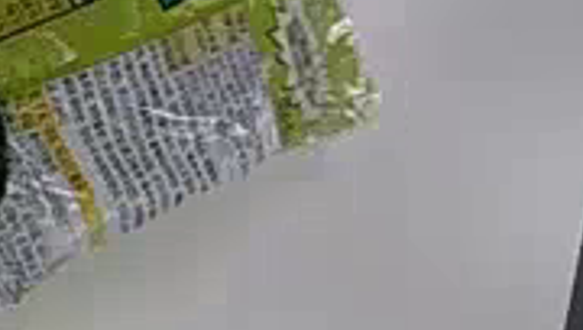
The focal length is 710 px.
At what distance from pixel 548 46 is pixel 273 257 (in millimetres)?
241

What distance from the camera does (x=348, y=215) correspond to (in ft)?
1.087

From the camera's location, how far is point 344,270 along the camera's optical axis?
33.1 centimetres

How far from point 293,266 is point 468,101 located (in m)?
0.146

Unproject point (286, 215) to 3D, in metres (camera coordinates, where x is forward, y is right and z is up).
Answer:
(0.307, -0.003, -0.022)

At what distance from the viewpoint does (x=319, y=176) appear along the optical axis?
0.319 meters

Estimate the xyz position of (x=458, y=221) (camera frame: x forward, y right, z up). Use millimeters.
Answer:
(385, 87, -30)

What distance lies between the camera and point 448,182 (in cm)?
37.9

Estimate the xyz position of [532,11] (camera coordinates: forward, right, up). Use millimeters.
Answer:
(429, 141, 91)

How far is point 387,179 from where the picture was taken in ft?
1.144

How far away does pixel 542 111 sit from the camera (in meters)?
0.437

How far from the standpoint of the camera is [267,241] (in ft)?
0.985

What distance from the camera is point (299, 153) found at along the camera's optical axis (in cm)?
31.1

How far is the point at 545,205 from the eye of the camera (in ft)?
1.442

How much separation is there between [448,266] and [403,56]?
0.114 m
